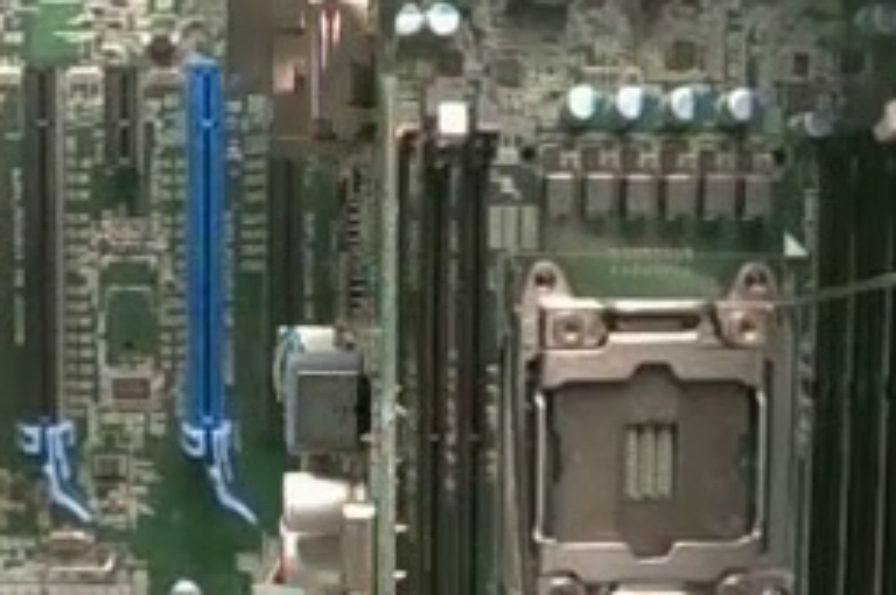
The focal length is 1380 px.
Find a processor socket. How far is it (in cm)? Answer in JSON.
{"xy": [649, 505], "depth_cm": 36.0}
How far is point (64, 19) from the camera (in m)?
0.349
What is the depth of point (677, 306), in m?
0.356
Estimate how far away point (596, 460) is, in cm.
35.9
